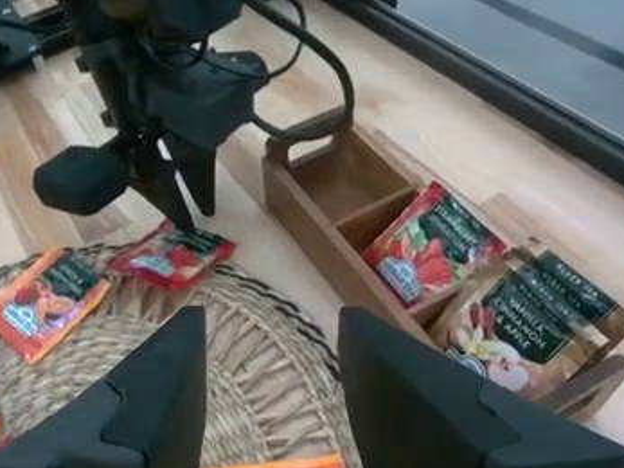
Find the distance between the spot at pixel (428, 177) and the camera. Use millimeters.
471 millimeters
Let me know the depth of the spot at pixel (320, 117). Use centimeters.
42.2 centimeters
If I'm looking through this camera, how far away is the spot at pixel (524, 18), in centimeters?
221.8 centimeters
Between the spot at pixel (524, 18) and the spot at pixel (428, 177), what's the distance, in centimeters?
200.1 centimeters
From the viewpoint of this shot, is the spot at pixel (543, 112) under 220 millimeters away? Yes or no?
no
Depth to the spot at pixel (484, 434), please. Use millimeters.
66 millimeters
